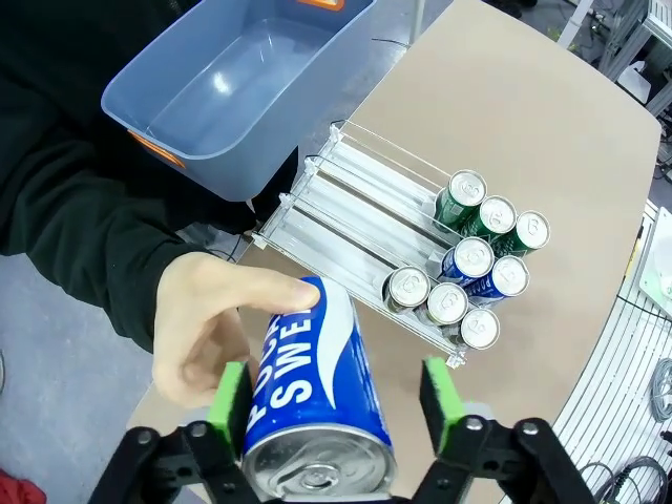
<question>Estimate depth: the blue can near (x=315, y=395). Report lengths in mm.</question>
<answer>116 millimeters.</answer>
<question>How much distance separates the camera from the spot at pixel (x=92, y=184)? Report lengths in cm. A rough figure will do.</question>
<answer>28 centimeters.</answer>
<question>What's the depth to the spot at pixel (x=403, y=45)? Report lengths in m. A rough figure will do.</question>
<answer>1.77 meters.</answer>
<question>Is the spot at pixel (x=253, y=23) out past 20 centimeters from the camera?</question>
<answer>Yes.</answer>
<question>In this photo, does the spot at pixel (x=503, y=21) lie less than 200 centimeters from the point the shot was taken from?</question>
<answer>Yes.</answer>
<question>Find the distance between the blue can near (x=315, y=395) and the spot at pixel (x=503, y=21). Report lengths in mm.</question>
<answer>931 millimeters.</answer>
